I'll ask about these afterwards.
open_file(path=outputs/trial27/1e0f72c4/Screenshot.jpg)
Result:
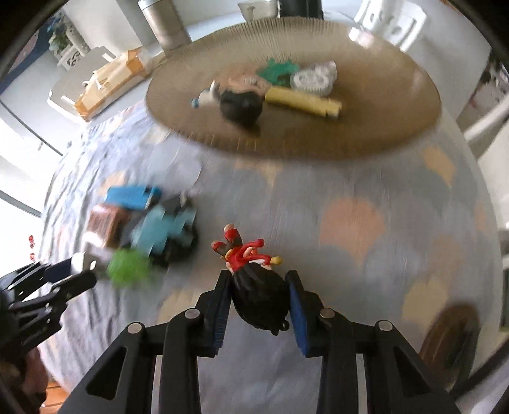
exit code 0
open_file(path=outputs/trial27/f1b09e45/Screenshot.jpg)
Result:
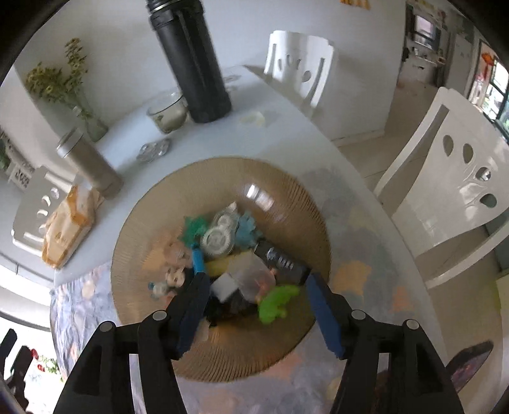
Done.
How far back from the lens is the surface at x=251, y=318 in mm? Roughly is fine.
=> 213 mm
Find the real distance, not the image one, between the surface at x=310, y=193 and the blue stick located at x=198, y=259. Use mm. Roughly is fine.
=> 190 mm
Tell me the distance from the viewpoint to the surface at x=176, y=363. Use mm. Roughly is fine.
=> 155 mm
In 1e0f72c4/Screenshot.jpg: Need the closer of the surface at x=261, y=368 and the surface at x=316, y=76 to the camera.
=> The surface at x=261, y=368
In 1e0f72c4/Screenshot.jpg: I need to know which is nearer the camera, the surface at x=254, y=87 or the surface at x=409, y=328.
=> The surface at x=409, y=328
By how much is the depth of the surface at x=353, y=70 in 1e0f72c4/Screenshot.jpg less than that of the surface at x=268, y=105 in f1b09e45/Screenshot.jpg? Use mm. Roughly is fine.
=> 272 mm
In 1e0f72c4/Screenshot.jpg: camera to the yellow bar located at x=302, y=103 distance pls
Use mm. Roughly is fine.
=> 165 mm
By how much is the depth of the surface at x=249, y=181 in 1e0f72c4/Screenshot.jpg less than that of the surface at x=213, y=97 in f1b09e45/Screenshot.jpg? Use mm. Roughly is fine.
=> 198 mm
